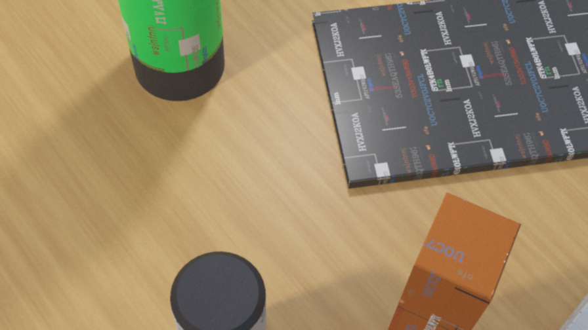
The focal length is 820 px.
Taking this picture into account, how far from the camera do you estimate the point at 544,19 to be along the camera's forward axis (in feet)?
2.344

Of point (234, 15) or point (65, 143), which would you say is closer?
point (65, 143)

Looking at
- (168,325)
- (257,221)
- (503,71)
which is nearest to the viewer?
(168,325)

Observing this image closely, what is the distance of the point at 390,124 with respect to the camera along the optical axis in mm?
656

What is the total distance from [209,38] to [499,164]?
9.62 inches

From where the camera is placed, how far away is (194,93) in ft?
2.199

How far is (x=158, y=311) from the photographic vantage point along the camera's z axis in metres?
0.586

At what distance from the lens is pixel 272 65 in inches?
27.38

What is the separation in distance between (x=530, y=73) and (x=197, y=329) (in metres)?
0.385

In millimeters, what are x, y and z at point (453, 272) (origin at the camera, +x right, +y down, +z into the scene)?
(73, 49, 376)

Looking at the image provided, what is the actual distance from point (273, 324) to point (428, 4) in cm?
31.6

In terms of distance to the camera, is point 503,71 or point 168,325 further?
point 503,71

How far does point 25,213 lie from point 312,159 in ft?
0.729

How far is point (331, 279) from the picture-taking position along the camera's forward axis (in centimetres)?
60.2

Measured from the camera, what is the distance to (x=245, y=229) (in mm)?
619

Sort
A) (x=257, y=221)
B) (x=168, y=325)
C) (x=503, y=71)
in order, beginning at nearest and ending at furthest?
(x=168, y=325) → (x=257, y=221) → (x=503, y=71)

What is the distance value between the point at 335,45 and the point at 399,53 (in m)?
0.054

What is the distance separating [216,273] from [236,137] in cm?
21.8

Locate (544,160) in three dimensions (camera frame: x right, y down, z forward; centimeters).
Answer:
(19.7, -0.4, 65.0)

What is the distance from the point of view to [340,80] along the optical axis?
0.676 metres

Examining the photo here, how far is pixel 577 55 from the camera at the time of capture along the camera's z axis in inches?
27.41

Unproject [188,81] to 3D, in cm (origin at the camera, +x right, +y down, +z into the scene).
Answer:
(-8.4, -6.6, 65.4)
